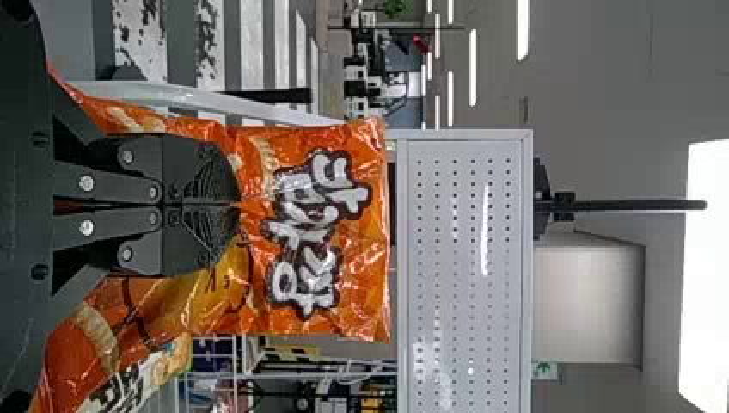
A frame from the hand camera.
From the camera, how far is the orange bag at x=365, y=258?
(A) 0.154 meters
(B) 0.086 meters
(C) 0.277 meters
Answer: C
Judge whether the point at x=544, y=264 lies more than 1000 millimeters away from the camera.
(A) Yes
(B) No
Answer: A
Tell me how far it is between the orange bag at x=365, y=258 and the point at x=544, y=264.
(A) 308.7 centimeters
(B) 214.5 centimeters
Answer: B
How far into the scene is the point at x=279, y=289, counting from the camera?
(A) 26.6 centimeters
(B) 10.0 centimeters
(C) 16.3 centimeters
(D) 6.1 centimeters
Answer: A
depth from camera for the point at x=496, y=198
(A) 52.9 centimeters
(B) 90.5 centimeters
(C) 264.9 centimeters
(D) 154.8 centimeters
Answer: A
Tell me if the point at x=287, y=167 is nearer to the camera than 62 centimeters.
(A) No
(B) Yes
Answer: B
